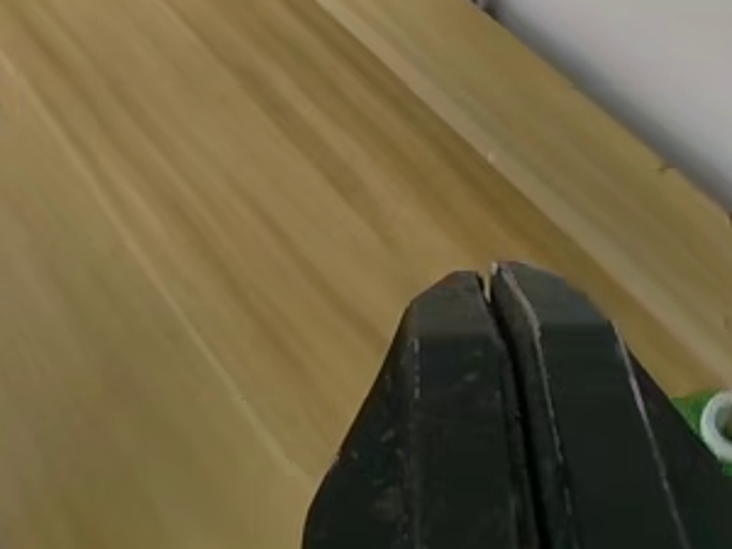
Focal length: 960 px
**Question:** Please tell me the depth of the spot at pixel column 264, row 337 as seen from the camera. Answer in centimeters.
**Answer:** 36.9 centimeters

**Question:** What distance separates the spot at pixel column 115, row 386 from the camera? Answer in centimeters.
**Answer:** 36.8 centimeters

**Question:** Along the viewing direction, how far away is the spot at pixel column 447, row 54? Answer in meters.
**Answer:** 0.436 meters

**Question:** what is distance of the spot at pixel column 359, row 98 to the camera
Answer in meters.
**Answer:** 0.428 meters

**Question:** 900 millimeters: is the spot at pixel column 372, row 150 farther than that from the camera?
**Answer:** no

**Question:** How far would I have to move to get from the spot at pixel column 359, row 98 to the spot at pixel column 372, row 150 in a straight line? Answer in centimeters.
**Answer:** 3.1 centimeters

